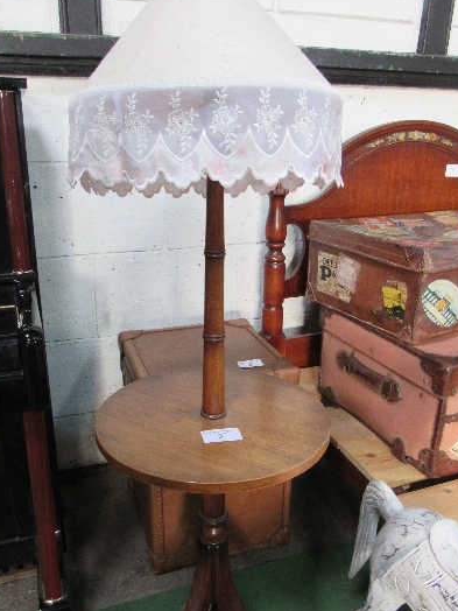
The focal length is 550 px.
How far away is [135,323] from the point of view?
6.77 ft

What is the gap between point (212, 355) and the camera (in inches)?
43.1

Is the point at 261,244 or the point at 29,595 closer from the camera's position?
the point at 29,595

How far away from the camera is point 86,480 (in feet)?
6.92

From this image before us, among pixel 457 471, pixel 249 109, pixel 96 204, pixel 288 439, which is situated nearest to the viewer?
pixel 249 109

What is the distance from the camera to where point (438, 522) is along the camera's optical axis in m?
1.06

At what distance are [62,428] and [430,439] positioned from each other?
52.3 inches

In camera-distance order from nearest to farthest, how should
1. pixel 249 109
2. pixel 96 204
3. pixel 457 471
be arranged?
pixel 249 109
pixel 457 471
pixel 96 204

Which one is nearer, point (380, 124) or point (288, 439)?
point (288, 439)

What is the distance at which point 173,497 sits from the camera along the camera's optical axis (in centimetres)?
155

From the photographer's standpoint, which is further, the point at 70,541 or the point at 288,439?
the point at 70,541

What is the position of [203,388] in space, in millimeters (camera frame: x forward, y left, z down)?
(1143, 54, 175)

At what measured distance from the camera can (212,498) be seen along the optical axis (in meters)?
1.18

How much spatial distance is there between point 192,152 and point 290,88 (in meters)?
0.17

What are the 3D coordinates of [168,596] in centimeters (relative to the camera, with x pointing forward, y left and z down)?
(158, 18, 86)

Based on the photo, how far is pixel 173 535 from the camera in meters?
1.62

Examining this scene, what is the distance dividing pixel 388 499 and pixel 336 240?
90 cm

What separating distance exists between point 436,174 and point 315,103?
1.57 meters

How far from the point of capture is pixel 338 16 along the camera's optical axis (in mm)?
1997

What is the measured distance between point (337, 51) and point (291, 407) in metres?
1.36

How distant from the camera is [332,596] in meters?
1.59

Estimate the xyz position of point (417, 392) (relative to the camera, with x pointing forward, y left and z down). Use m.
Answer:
(1.55, -0.53, 0.25)

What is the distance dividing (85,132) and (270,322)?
4.30 ft
